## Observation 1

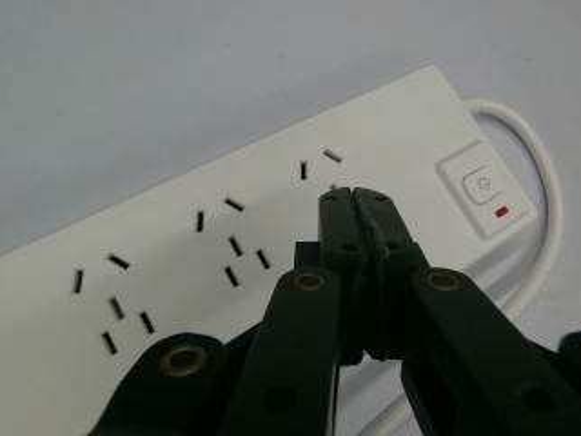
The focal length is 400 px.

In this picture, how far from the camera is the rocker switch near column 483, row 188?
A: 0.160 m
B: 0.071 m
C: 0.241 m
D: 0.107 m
A

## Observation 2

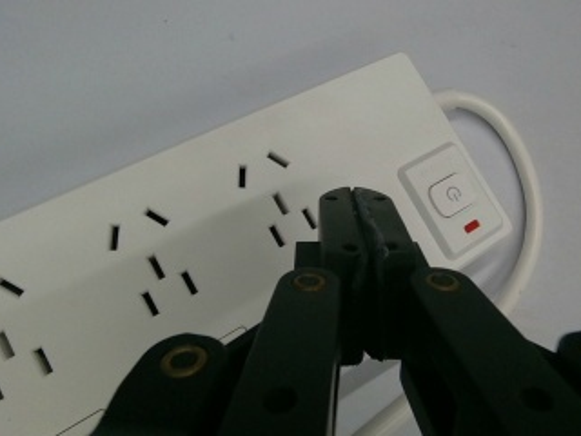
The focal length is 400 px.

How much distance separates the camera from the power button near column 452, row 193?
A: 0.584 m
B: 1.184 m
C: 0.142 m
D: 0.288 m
C

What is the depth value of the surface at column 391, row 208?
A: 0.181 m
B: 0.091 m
B

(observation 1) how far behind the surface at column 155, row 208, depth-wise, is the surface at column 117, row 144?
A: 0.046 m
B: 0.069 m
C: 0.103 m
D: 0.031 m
D

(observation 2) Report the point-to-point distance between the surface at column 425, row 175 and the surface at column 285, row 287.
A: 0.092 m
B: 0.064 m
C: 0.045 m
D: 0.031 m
A

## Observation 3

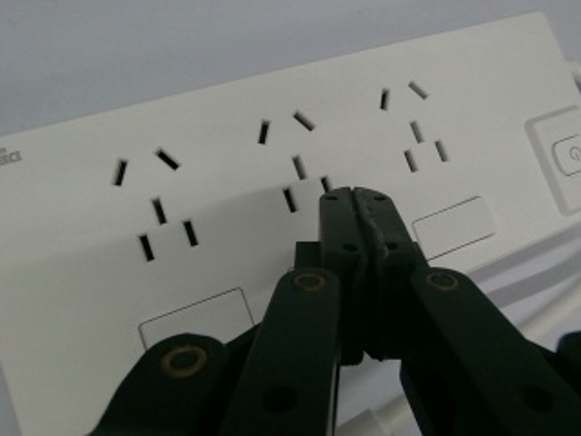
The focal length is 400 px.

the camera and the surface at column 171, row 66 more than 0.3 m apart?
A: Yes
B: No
B

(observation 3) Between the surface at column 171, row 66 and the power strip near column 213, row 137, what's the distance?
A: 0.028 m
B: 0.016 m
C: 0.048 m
C

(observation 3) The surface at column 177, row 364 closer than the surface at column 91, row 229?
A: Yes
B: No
A

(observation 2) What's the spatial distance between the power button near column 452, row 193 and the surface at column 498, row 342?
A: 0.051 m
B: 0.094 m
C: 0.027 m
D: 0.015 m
B

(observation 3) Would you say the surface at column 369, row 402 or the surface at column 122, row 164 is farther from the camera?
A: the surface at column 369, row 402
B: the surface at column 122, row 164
A

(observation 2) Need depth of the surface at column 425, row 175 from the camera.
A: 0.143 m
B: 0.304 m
A

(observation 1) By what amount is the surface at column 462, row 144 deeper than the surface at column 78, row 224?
0.025 m

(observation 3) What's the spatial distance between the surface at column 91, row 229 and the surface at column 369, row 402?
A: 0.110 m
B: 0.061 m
A

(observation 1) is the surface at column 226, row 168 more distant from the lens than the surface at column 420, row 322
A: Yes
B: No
A

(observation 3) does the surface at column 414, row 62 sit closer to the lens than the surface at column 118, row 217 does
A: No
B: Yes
A

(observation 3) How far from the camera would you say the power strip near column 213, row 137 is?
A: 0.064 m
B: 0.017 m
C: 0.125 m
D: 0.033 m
C

